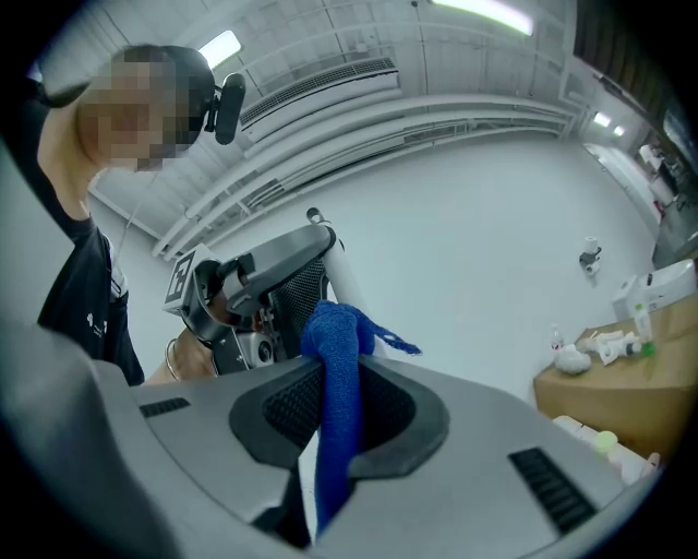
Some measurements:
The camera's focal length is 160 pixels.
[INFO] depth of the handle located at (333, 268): 143 millimeters
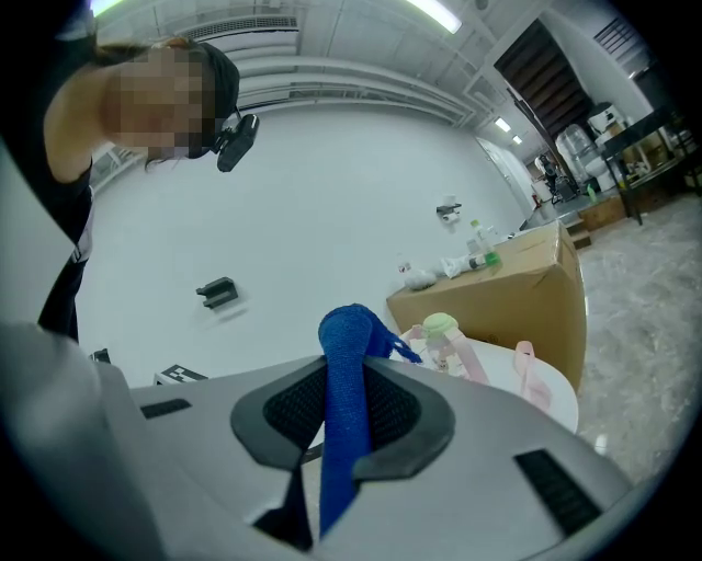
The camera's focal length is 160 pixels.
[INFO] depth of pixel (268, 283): 828 millimeters
